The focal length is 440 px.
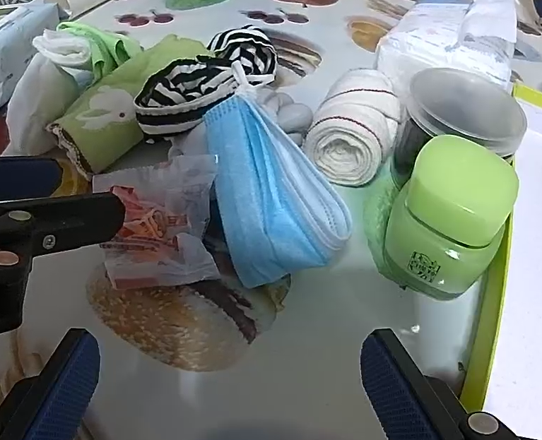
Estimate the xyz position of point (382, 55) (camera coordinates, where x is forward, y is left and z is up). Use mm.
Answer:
(260, -74, 105)

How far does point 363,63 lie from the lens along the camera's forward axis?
1.138ft

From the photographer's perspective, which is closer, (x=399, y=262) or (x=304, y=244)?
(x=304, y=244)

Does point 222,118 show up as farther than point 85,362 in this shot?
Yes

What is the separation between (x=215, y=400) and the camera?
166 millimetres

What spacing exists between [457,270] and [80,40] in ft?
0.846

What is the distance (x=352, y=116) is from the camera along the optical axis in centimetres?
22.2

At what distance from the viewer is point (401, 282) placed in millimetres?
206

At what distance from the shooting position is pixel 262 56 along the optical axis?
282 mm

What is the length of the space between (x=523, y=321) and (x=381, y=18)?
1.160ft

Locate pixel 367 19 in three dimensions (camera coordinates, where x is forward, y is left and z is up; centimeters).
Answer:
(41.4, -10.4, 20.9)

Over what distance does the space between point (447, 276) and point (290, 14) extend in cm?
33.8

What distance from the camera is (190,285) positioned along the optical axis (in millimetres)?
202

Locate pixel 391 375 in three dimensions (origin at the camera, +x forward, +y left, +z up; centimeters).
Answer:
(9.8, -3.0, -3.7)

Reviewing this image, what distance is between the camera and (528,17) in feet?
1.823

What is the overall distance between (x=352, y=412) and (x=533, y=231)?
0.515 ft

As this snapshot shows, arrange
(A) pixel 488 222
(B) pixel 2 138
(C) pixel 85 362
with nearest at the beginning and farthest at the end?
(C) pixel 85 362 < (A) pixel 488 222 < (B) pixel 2 138

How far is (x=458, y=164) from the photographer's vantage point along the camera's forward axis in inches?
6.84

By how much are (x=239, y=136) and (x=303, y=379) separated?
10.6 centimetres

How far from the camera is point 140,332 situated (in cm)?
18.5

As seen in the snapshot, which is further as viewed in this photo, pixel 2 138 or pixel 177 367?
pixel 2 138

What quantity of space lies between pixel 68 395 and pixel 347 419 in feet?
0.381

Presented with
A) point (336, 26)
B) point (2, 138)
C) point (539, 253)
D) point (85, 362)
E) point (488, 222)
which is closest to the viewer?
point (85, 362)
